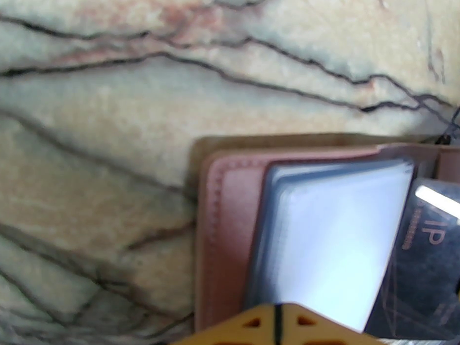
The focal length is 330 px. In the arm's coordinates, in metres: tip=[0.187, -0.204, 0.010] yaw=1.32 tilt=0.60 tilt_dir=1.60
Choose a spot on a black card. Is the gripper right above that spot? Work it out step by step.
Black card: pixel (450, 251)
Going straight down, the gripper lands at: (249, 292)
Gap right in the image ≈ 0.072 m
Gap up in the image ≈ 0.001 m
Image right, in the arm's axes = (cos(yaw), sin(yaw)) = (cos(1.32), sin(1.32)) = (0.248, 0.969)
Image up, in the arm's axes = (-sin(yaw), cos(yaw)) = (-0.969, 0.248)
Move = gap right × image right + gap up × image up = 0.072 × (0.248, 0.969) + 0.001 × (-0.969, 0.248) = (0.017, 0.070) m
New position = tip + move = (0.187, -0.204) + (0.017, 0.070) = (0.204, -0.134) m
Distance to move = √(0.017² + 0.070²) = 0.072 m
Lined up (within 0.02 m)? 0.072 ≥ 0.02, so no
